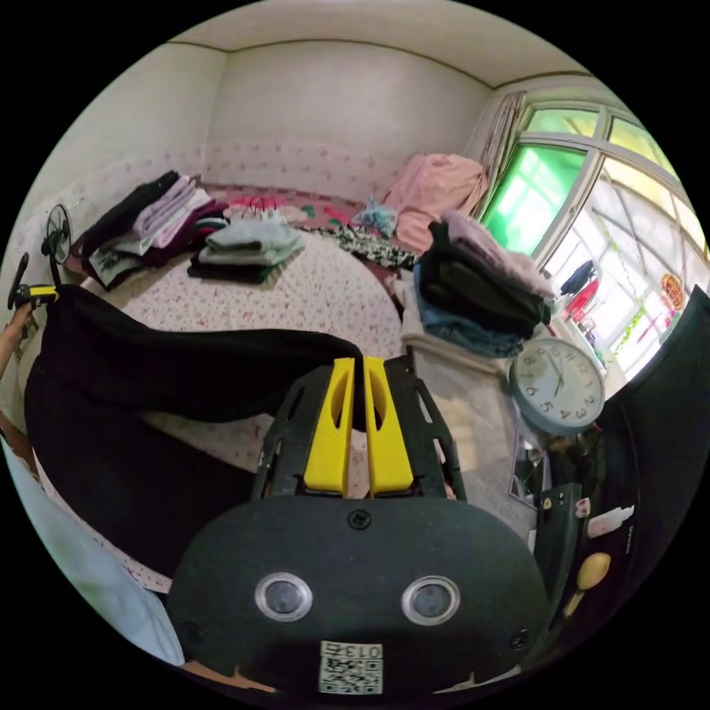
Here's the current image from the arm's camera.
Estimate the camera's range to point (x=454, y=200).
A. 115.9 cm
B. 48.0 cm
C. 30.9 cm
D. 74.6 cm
A

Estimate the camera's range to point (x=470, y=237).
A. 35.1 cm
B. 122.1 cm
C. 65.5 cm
A

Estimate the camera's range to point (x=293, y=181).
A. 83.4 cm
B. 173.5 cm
B

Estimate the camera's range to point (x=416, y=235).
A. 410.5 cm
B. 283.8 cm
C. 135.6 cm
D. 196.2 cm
C

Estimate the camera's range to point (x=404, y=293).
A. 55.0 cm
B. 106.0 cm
A

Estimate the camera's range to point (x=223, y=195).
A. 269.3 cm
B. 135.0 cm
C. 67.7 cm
B

